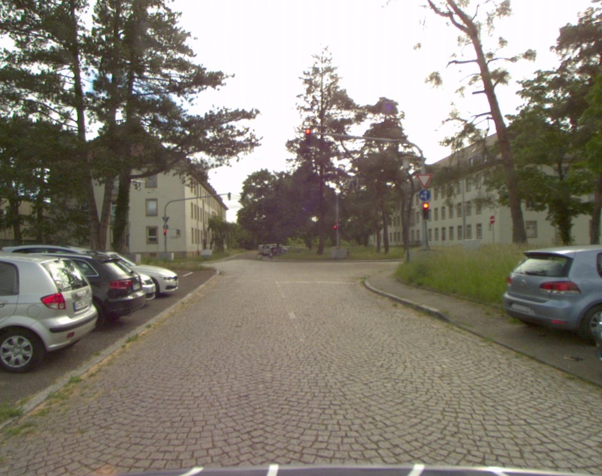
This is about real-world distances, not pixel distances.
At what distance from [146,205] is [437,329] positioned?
163 feet

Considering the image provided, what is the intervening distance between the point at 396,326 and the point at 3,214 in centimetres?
4920

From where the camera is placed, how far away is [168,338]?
8027mm

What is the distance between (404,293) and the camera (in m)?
13.4

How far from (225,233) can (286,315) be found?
6353 centimetres

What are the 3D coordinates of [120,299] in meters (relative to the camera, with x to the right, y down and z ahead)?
(-3.40, 1.15, 7.82)

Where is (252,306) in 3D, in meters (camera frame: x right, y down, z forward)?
(-1.38, 1.88, 11.80)

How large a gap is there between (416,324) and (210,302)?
21.2 feet

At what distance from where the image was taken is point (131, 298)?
26.7 ft

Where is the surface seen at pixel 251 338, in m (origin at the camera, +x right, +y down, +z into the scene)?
(-0.90, 1.81, 7.68)

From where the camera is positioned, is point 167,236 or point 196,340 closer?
point 196,340

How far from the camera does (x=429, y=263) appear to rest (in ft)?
48.2

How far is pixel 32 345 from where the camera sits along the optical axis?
499 cm

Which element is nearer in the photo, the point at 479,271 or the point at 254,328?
the point at 254,328

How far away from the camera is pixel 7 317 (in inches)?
198

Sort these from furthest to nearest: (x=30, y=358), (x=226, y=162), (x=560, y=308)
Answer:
(x=226, y=162) > (x=560, y=308) > (x=30, y=358)

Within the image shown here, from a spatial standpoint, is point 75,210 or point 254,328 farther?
point 75,210

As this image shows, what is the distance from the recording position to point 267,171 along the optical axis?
64090mm

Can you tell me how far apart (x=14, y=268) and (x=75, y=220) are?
1813 inches

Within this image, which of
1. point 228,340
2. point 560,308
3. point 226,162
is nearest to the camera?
point 560,308

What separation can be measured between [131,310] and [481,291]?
8.00m

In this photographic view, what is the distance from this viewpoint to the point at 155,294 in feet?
37.4

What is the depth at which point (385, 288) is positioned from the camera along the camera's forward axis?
593 inches
